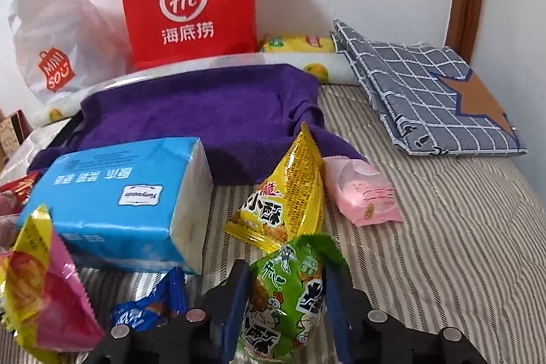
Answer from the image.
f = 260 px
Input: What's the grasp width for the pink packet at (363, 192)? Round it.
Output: approx. 5 centimeters
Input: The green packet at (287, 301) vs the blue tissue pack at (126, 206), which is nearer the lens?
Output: the green packet
